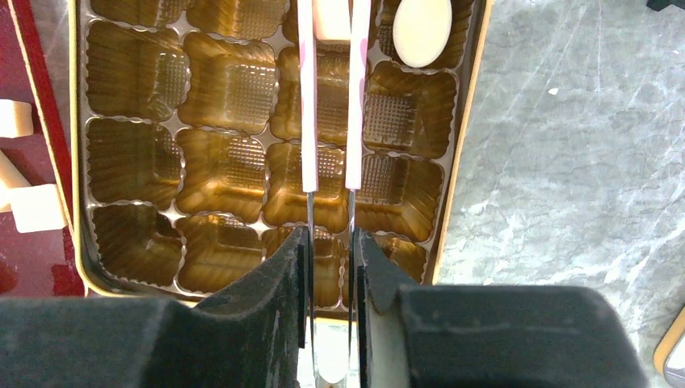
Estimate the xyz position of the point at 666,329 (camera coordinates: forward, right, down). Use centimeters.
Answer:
(24.8, 22.7, 9.8)

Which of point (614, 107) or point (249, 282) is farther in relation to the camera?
point (614, 107)

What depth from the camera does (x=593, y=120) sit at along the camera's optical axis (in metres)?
0.218

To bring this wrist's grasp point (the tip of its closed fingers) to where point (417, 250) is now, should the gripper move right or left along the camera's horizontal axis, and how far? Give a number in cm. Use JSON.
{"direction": "right", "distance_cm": 4.2}

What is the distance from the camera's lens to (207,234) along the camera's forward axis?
0.208 m

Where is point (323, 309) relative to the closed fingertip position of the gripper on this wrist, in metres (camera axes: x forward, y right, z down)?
(0.035, -0.008, 0.043)

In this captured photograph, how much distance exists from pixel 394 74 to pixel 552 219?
0.147 meters

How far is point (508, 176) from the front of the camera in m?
0.225

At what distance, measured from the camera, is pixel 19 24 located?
7.51 inches

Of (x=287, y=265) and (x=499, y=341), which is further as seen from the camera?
(x=287, y=265)

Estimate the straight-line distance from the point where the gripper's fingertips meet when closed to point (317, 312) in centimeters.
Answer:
5.6

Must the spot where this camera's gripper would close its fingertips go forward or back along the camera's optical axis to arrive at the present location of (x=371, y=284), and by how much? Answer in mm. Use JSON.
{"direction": "back", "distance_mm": 65}

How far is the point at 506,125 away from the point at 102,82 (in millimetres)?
223

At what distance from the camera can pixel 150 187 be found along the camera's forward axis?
7.87 inches

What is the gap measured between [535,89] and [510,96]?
0.015 m

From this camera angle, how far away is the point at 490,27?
0.207 metres

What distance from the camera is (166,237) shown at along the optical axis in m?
0.220

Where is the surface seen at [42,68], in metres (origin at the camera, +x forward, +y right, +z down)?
(0.202, -0.179, -0.072)

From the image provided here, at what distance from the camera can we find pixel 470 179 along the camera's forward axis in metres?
0.225

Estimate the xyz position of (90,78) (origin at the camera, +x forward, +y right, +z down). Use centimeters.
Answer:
(16.0, -11.9, -5.2)

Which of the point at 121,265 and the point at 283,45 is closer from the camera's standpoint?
the point at 283,45

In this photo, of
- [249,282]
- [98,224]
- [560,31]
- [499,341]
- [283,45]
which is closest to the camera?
[499,341]

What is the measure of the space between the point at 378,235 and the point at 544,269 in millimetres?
133

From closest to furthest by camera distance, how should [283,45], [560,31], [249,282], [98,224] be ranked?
[249,282], [283,45], [98,224], [560,31]

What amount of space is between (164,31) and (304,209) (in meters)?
0.111

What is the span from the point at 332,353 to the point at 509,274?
0.137 meters

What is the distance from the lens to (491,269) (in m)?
0.238
